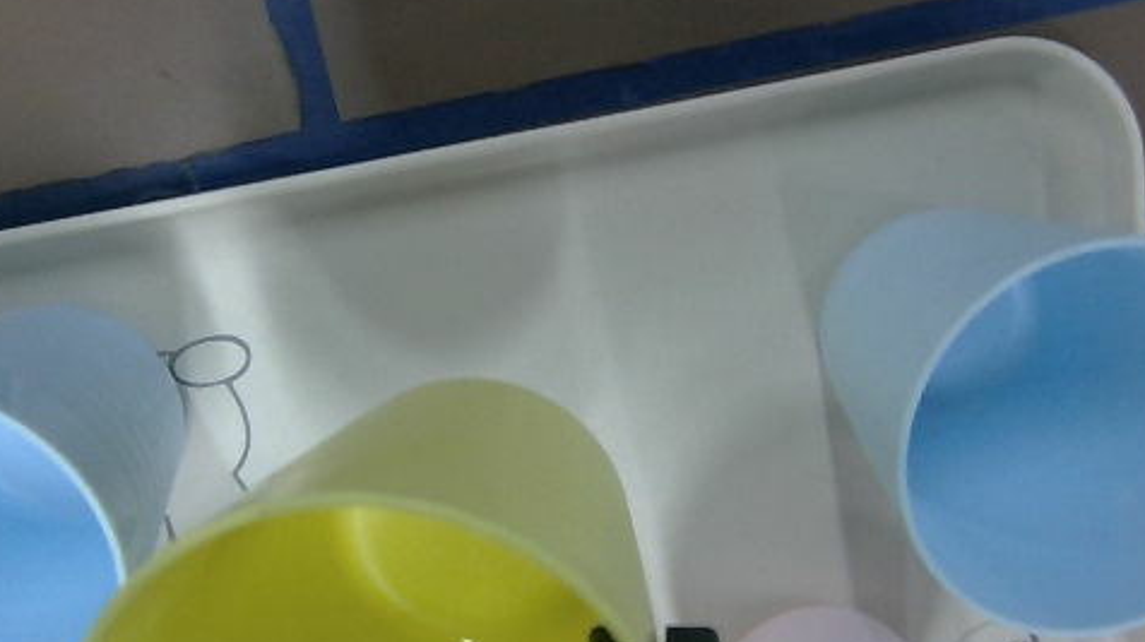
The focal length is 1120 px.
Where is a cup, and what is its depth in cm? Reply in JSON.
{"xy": [1076, 400], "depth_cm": 25.5}
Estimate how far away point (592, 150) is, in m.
0.260
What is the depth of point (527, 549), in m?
0.137
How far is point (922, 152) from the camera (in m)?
0.266
